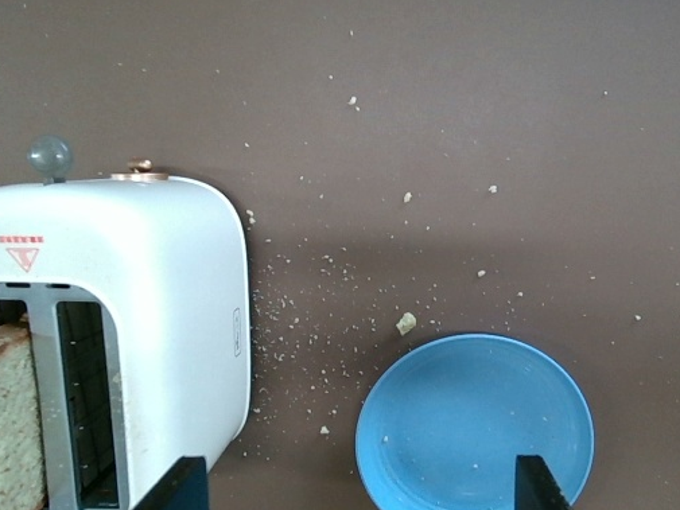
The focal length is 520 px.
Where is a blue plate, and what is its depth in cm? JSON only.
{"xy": [473, 439], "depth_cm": 45.1}
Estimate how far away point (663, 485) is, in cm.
46.0
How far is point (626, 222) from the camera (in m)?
0.418
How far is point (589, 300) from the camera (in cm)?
43.1
